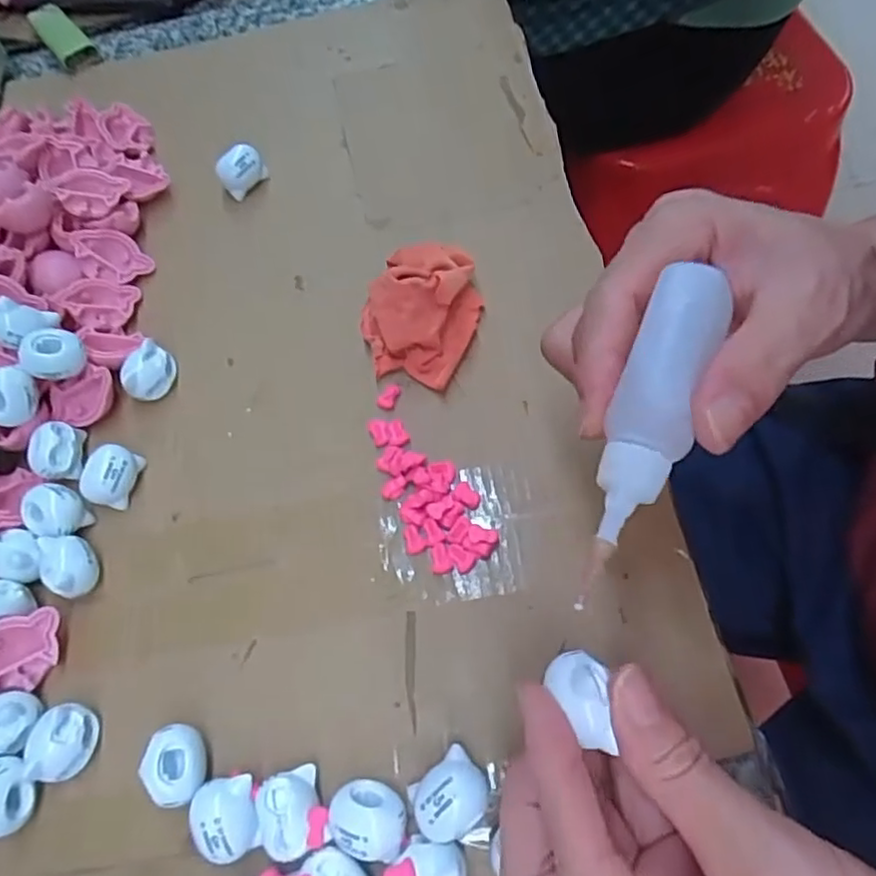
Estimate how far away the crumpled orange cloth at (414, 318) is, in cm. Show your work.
Edge pixels: (438, 244), (438, 392)
True size ~ 6.8 cm
Apparent size = 392 - 244 = 148 px
Focal length ~ 660 px
Distance from the camera = focal length * true size / apparent size = 660 * 6.8 / 148 = 30.3 cm
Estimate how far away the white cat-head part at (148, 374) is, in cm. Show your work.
Edge pixels: (165, 349), (131, 398)
True size ~ 2.8 cm
Apparent size = sqrt((165 - 131)**2 + (398 - 349)**2) = 60 px
Distance from the camera = focal length * true size / apparent size = 660 * 2.8 / 60 = 30.8 cm
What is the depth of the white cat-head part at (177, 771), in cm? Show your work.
Edge pixels: (172, 723), (172, 808)
True size ~ 3.0 cm
Apparent size = 808 - 723 = 85 px
Distance from the camera = focal length * true size / apparent size = 660 * 3.0 / 85 = 23.3 cm
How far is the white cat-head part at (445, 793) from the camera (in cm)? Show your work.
Edge pixels: (480, 768), (420, 831)
True size ~ 2.9 cm
Apparent size = sqrt((480 - 420)**2 + (831 - 768)**2) = 87 px
Distance from the camera = focal length * true size / apparent size = 660 * 2.9 / 87 = 22.0 cm
